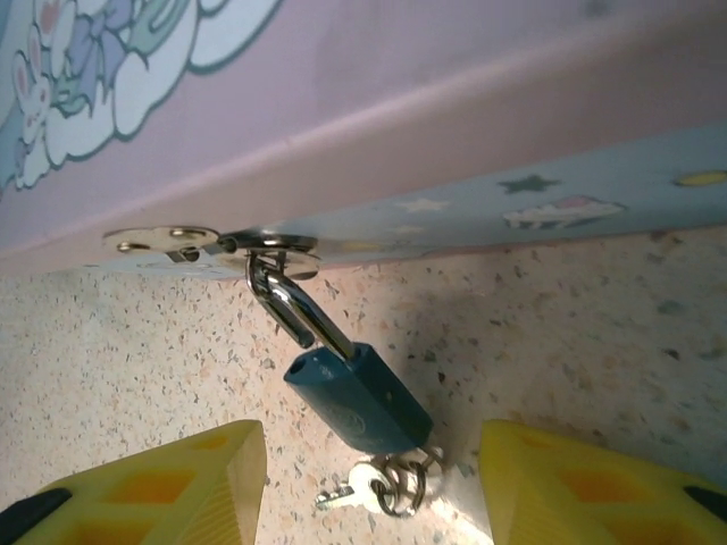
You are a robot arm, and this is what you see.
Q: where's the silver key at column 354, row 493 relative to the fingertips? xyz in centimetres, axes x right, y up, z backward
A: (-0.4, -2.2, -2.2)
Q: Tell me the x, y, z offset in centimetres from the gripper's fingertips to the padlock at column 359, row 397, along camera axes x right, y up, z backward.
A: (-0.3, 1.1, 0.5)
